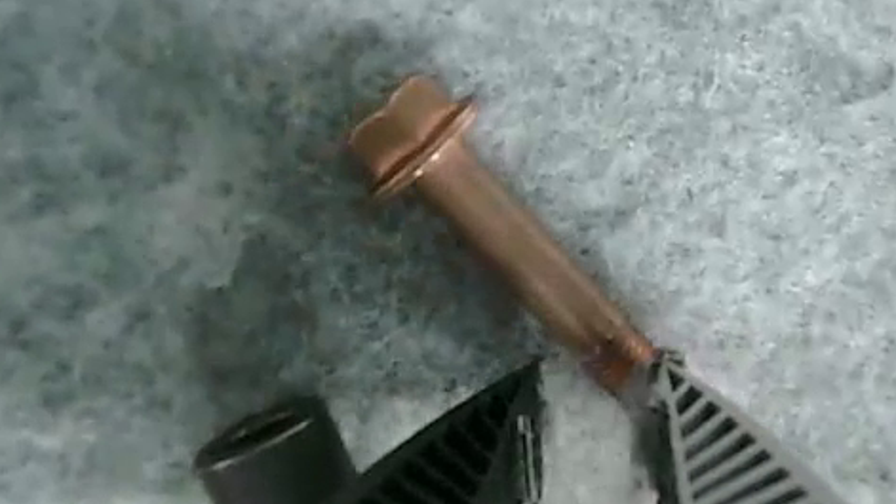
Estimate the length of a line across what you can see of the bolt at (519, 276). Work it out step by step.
Real span ≈ 5.5 cm
Edges: (387, 99), (599, 383)
Span in the image = √((599 − 387)² + (383 − 99)²) = 354 px
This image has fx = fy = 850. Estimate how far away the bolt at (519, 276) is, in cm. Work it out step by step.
Distance from the camera = focal length × real span / span in the image = 850 × 5.5 / 354 = 13.2 cm
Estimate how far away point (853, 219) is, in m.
0.15
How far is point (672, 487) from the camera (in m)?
0.11
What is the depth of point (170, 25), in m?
0.12
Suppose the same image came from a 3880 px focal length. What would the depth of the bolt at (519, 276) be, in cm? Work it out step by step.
Distance from the camera = focal length × real span / span in the image = 3880 × 5.5 / 354 = 60.3 cm
